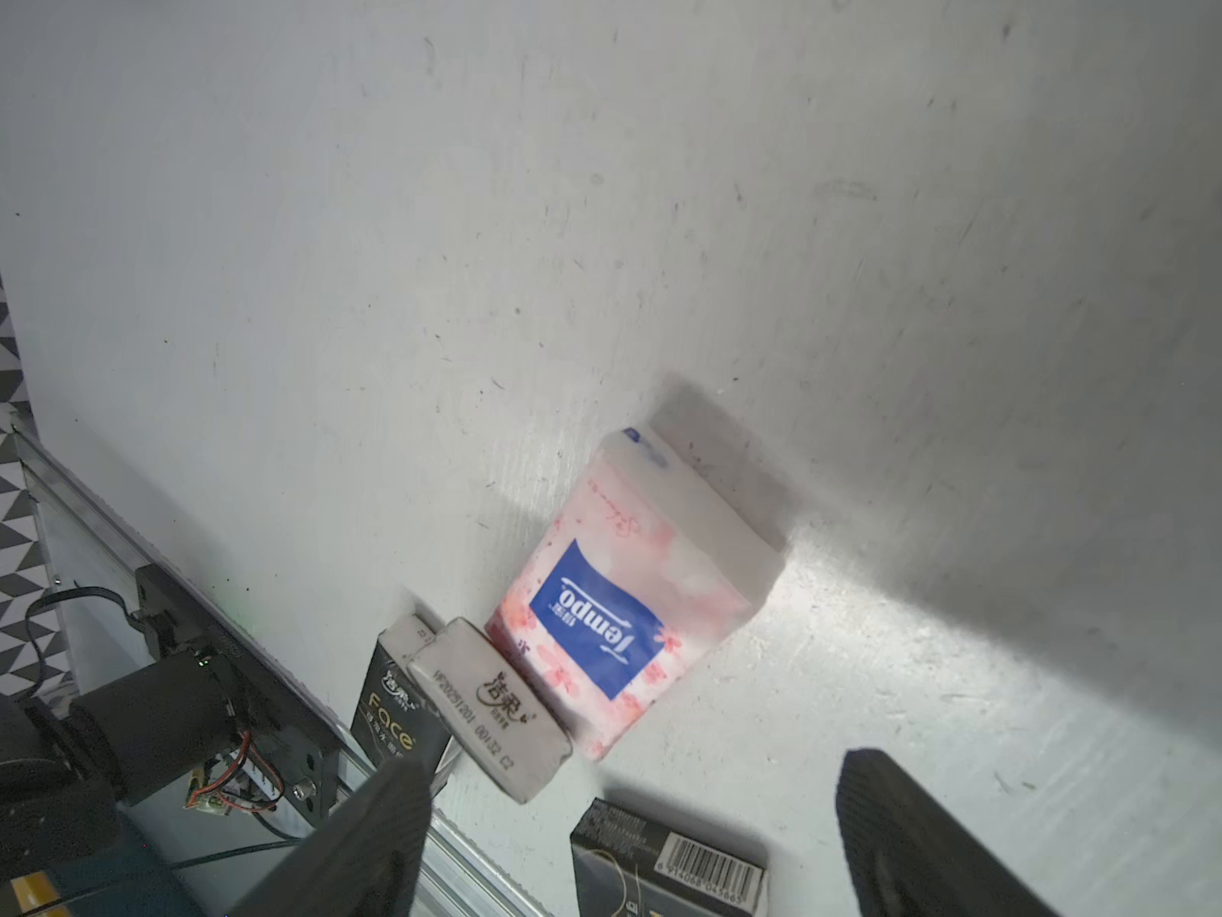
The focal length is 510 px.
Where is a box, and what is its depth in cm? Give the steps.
Pixel: (646, 870)
Endpoints: (573, 858), (738, 858)
Span in pixels = 738 - 573 = 165 px
Physical span: about 5.1 cm
Distance = focal length * physical span / span in pixels = 510 * 5.1 / 165 = 15.8 cm
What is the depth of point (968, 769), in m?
0.114
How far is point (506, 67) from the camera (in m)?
0.129
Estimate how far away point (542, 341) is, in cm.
14.3
